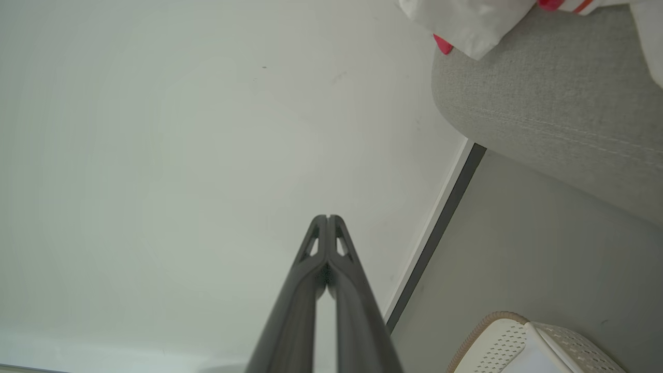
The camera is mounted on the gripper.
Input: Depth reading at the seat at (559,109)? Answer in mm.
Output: 172 millimeters, roughly.
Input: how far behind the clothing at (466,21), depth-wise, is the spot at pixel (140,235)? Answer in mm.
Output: That's about 511 millimeters.
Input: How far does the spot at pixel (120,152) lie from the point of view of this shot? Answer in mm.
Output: 594 millimeters or so.
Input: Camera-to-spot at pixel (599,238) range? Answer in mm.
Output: Looks like 394 millimeters.
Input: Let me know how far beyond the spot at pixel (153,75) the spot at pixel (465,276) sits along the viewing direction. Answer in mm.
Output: It's 144 millimeters farther away.
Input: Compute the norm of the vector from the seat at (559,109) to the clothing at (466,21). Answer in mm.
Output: It comes to 97 millimeters.
